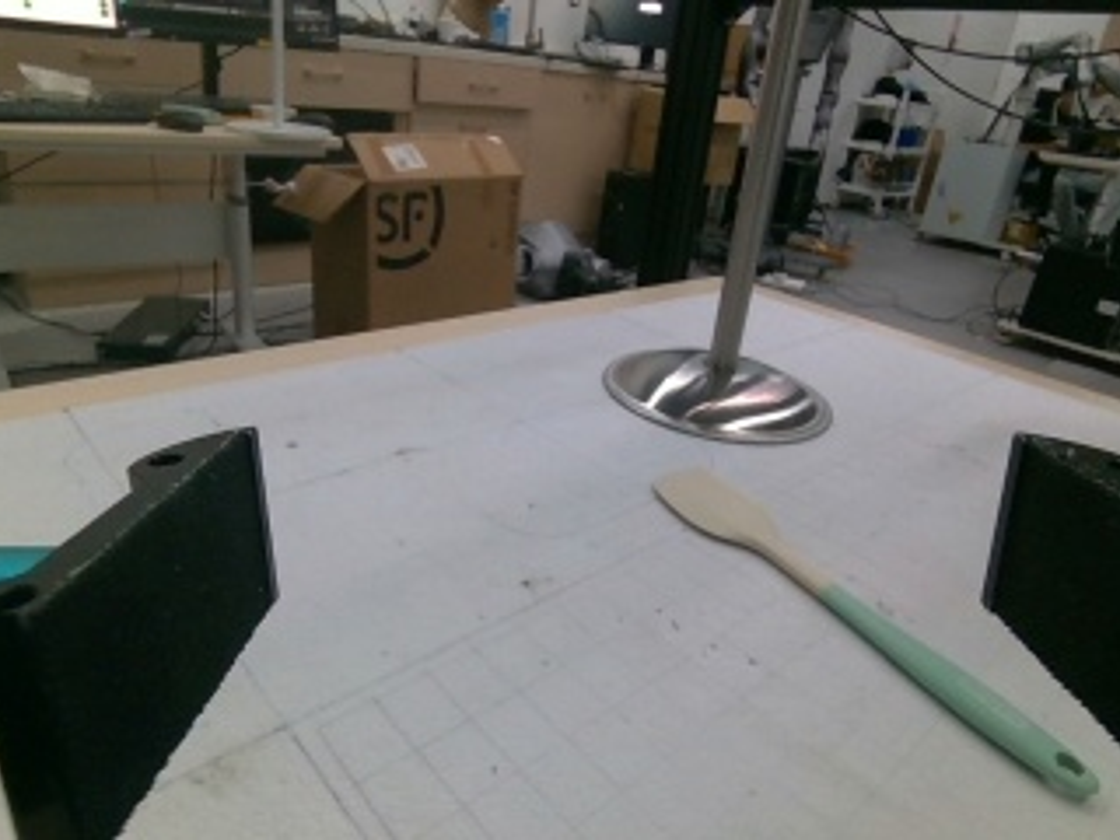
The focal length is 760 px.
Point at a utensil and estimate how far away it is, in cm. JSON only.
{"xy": [705, 498], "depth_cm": 38.7}
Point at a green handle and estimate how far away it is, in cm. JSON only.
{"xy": [957, 691], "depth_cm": 26.6}
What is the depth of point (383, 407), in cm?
44.9
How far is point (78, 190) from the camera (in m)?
2.130
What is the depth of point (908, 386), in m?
0.593
